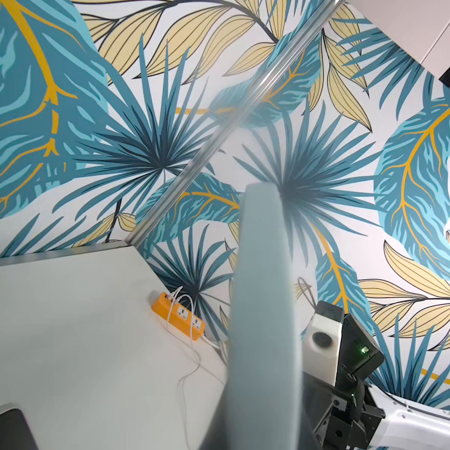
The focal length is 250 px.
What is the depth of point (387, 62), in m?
0.687
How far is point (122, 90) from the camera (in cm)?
44.6
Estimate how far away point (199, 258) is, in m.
0.825
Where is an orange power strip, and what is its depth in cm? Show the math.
Pixel: (181, 319)
Endpoints: (156, 300), (202, 334)
Size in pixels = sqrt((202 - 156)**2 + (334 - 300)**2) = 57 px
Real size ~ 16.0 cm
Distance from the camera = focal length * real size / size in pixels = 250 * 16.0 / 57 = 70.2 cm
